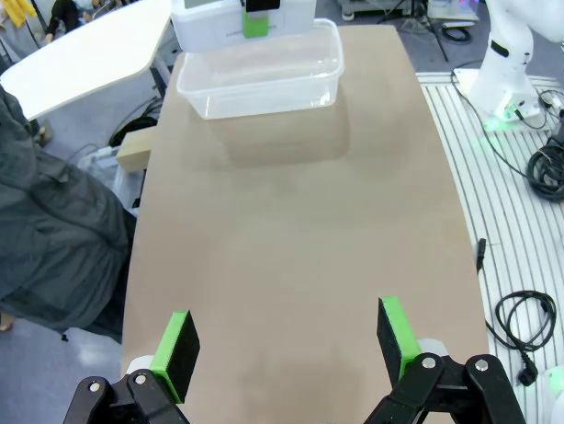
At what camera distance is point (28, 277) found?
453mm

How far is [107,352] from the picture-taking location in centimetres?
143.1

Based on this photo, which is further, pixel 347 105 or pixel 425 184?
pixel 347 105

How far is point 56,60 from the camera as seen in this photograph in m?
1.083

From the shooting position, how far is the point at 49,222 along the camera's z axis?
1.623 feet

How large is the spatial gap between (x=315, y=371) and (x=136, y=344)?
300 mm

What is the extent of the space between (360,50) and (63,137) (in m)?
2.466

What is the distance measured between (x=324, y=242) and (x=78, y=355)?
1.637 metres

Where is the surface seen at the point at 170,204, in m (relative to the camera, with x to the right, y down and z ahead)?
(-0.213, -0.015, 0.613)

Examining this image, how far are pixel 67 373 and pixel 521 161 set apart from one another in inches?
84.88

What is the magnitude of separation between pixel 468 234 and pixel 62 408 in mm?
1997

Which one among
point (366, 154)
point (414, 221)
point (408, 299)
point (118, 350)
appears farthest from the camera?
point (118, 350)

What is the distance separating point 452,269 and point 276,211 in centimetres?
31.0

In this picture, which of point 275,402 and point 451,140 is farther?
point 451,140

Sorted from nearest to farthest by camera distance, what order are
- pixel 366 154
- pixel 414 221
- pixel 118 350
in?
1. pixel 414 221
2. pixel 366 154
3. pixel 118 350

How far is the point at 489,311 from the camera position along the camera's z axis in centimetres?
55.2

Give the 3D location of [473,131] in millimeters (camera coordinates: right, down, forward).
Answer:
(491, -208, 745)

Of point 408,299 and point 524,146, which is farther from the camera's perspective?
point 524,146

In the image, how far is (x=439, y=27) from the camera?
2095 mm

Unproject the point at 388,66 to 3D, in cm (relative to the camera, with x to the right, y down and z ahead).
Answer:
(24.4, -33.6, 69.7)

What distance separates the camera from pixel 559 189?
0.599m

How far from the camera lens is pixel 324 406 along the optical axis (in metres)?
0.418

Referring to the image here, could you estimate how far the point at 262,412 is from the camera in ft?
1.399
